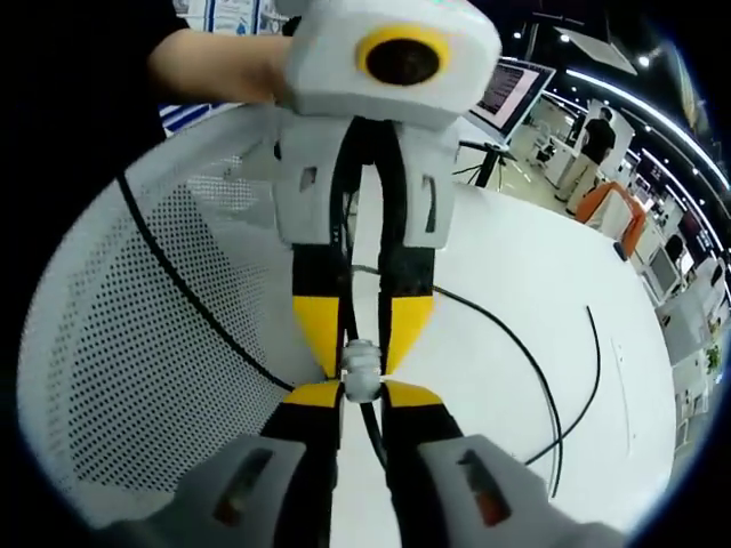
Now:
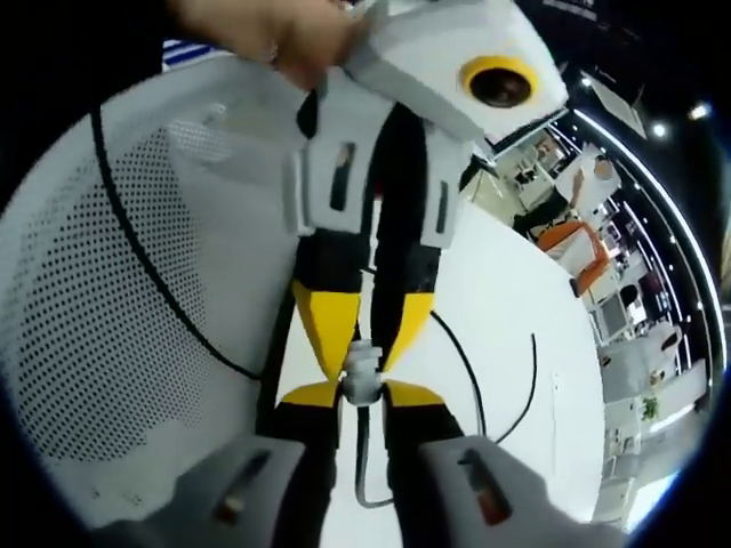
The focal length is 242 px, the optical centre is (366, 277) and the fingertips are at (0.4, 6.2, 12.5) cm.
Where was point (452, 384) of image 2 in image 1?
[515, 375]
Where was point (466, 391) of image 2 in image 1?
[531, 380]
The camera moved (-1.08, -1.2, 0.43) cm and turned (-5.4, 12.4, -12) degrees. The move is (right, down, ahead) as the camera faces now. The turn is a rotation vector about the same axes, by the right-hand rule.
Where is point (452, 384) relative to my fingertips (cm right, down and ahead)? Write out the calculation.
Match in image 1: (515, 375)
Lens distortion: too large to triangulate
Estimated depth: about 29.8 cm
Right of the camera: about 12.0 cm
Down from the camera: about 14.9 cm
Offset = (right, down, depth) - fingertips = (12.0, 14.9, 29.8) - (0.4, 6.2, 12.5) = (11.6, 8.7, 17.3) cm
Between the fingers? no
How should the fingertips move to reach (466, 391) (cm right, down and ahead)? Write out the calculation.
Match in image 1: (531, 380)
Lens distortion: too large to triangulate
Estimated depth: about 30.1 cm
Right of the camera: about 14.5 cm
Down from the camera: about 16.4 cm
Offset = (right, down, depth) - fingertips = (14.5, 16.4, 30.1) - (0.4, 6.2, 12.5) = (14.1, 10.2, 17.6) cm
Between the fingers? no
